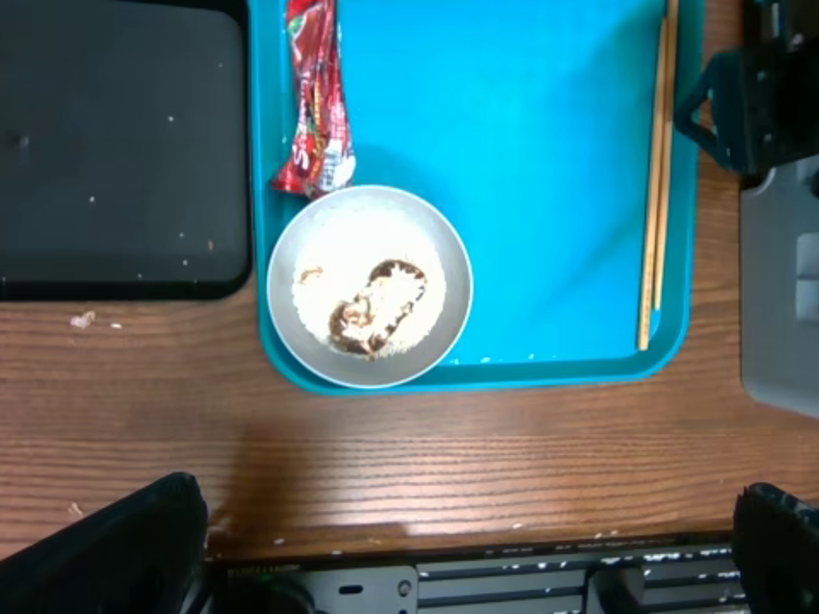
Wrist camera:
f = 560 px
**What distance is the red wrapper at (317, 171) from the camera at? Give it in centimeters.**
approx. 31.6 cm

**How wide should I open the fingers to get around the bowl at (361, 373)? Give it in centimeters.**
approx. 12.4 cm

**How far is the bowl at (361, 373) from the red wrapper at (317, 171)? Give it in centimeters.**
approx. 12.2 cm

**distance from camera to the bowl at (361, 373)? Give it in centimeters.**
approx. 34.2 cm

